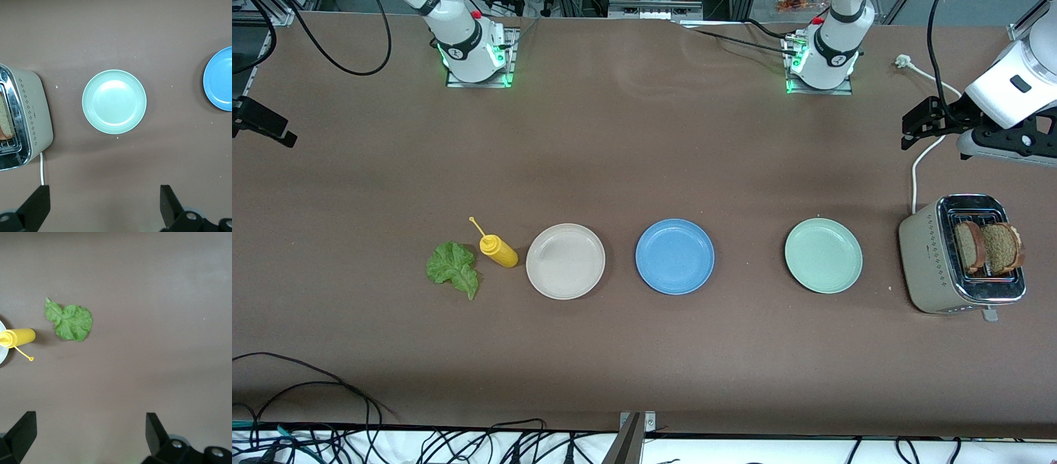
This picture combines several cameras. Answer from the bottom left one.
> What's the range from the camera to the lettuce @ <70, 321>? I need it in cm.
59.4 centimetres.
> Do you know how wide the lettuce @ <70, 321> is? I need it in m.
0.148 metres.
